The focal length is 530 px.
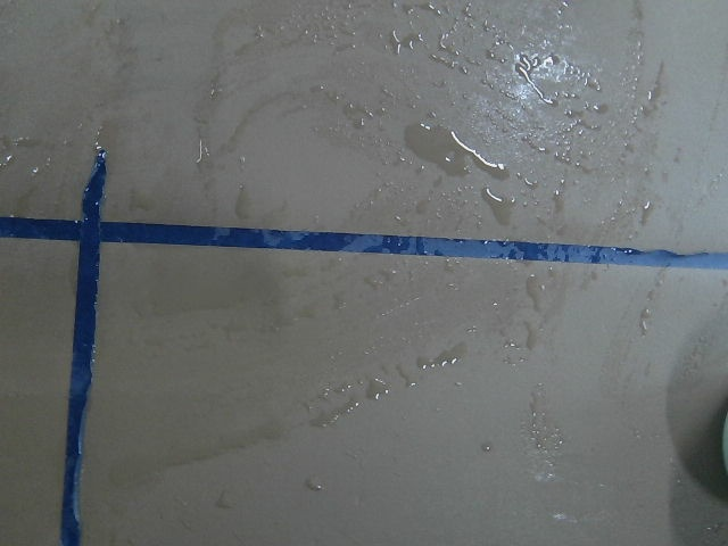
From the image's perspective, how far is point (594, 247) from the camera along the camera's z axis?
0.996 feet

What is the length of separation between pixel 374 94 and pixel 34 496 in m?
0.264

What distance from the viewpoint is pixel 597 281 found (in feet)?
0.993

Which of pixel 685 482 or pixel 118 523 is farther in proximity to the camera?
pixel 685 482

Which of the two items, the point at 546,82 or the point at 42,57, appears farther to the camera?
the point at 546,82

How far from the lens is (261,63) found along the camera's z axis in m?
0.279

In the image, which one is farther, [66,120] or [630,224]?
[630,224]

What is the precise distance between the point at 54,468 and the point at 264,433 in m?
0.100

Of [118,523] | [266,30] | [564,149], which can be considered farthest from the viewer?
[564,149]

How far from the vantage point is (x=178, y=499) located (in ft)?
0.858

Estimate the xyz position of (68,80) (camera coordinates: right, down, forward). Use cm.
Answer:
(-14.7, -9.8, 26.3)

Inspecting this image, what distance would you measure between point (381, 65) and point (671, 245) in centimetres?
19.8

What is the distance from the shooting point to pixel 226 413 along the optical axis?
0.267m

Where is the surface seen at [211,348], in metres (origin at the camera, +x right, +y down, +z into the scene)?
(-0.078, 0.037, 0.268)

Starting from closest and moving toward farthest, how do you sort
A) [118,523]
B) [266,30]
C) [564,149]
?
[118,523]
[266,30]
[564,149]

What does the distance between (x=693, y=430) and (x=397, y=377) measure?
0.589 feet

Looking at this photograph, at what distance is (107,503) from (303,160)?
19.6 centimetres

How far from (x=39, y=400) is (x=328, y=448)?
0.467 feet

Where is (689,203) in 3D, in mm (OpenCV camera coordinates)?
(194, -44, 315)

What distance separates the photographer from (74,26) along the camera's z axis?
10.39 inches

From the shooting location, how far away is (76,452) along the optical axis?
0.255 m

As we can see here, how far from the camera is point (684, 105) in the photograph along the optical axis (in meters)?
0.317

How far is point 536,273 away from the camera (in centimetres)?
29.7
